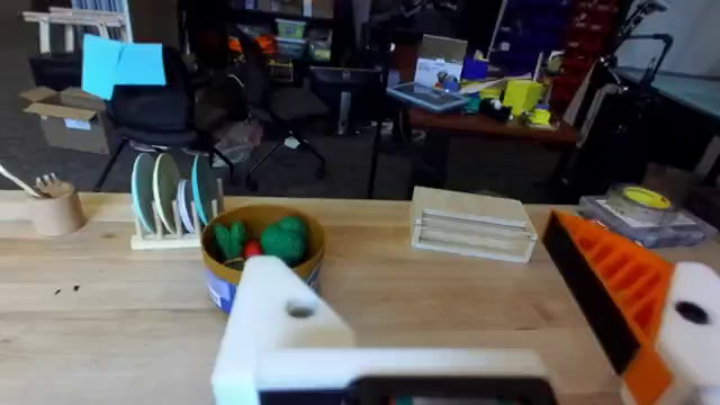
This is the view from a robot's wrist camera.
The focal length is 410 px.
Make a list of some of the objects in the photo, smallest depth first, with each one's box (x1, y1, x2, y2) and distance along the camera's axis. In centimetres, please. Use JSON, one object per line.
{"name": "round cardboard bowl", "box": [201, 205, 325, 313], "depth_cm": 42.2}
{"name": "green toy cactus", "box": [214, 222, 245, 261], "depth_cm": 47.1}
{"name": "green yarn ball", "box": [260, 224, 307, 267], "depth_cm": 47.2}
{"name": "red ball", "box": [242, 241, 262, 259], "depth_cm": 48.6}
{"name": "green yarn ball", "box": [276, 216, 308, 238], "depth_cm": 49.1}
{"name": "wooden utensil cup", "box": [28, 182, 87, 236], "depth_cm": 57.5}
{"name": "wooden box", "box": [411, 187, 537, 263], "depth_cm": 65.0}
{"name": "clear plastic case", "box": [579, 196, 717, 249], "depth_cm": 71.8}
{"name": "yellow tape roll", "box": [622, 187, 672, 209], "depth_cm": 75.3}
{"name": "black office chair", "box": [94, 46, 234, 192], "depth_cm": 194.9}
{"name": "black office chair", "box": [238, 33, 330, 191], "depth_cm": 247.4}
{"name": "cardboard box", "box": [20, 87, 111, 154], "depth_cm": 259.8}

